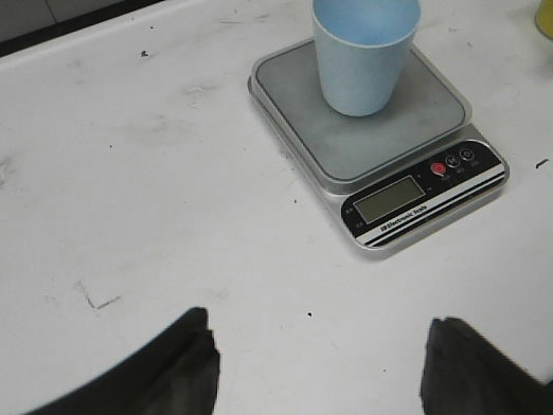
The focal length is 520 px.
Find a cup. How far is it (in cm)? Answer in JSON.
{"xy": [361, 71], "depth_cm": 36.1}
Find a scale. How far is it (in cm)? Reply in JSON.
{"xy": [398, 172], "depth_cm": 41.2}
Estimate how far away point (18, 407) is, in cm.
33.6
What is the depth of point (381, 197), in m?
0.400
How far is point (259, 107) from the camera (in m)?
0.447
